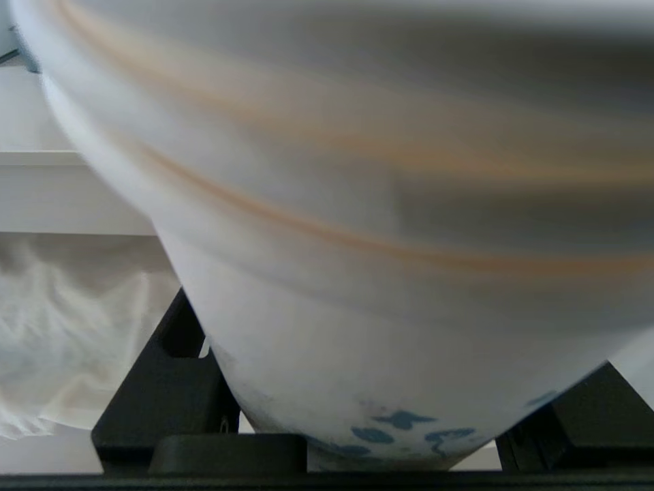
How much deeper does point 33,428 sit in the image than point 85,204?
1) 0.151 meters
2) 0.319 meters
2) 0.319 meters
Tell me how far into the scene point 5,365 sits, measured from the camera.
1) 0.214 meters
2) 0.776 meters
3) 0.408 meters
2) 0.776 meters
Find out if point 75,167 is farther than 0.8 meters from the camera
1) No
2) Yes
1) No
